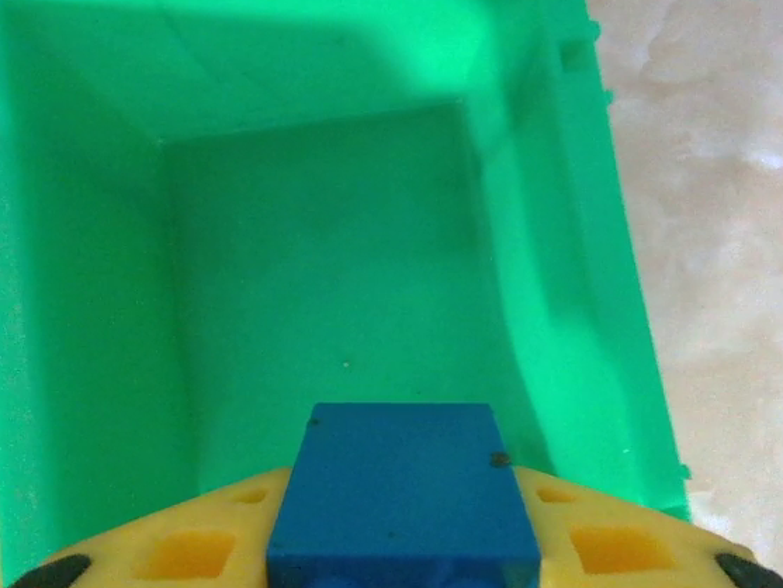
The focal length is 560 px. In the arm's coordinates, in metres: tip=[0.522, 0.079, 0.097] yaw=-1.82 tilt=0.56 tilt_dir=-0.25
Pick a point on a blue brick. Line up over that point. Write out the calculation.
Blue brick: pixel (398, 487)
Where the gripper would land: (394, 497)
Gap right in the image ≈ 0.000 m
Gap up in the image ≈ 0.006 m
Image right, in the arm's axes = (cos(yaw), sin(yaw)) = (cos(-1.82), sin(-1.82)) = (-0.247, -0.969)
Image up, in the arm's axes = (-sin(yaw), cos(yaw)) = (0.969, -0.247)
Move = gap right · image right + gap up · image up = 0.000 · (-0.247, -0.969) + 0.006 · (0.969, -0.247) = (0.006, -0.001) m
New position = tip + move = (0.522, 0.079) + (0.006, -0.001) = (0.528, 0.078) m
Length of the move = √(0.006² + (-0.001)²) = 0.006 m
Lined up already (within 0.02 m)? 0.006 < 0.02, so yes
